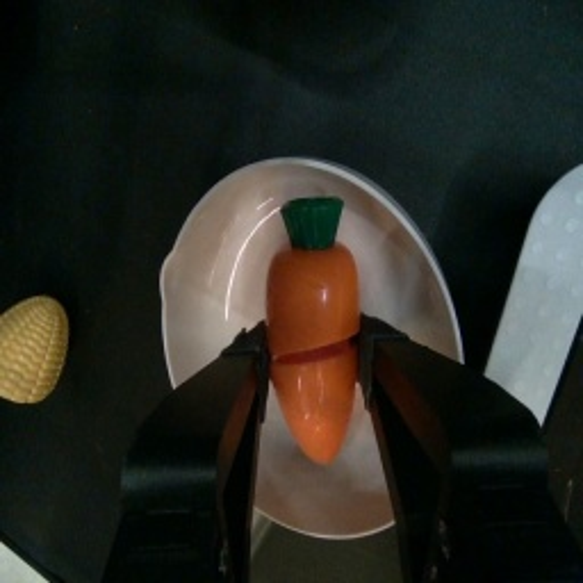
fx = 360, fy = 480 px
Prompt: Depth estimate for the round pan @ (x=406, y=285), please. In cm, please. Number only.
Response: 14.3

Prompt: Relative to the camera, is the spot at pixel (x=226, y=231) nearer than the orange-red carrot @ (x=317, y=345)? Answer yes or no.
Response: No.

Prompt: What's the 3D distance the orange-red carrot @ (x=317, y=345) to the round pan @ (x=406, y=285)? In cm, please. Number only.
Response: 4.3

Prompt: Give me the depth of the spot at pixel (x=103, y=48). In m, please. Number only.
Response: 0.175

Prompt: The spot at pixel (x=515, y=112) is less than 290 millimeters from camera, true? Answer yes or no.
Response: Yes.

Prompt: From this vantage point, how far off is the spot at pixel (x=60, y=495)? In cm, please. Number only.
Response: 25.1

